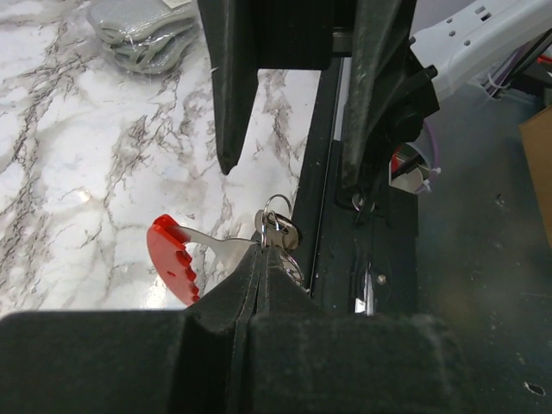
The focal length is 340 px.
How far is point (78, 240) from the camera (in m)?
0.326
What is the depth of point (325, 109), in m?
0.509
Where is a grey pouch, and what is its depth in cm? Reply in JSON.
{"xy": [117, 21], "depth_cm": 41.4}
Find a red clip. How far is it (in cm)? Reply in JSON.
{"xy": [171, 259], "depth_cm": 18.9}
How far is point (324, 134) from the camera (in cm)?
48.4
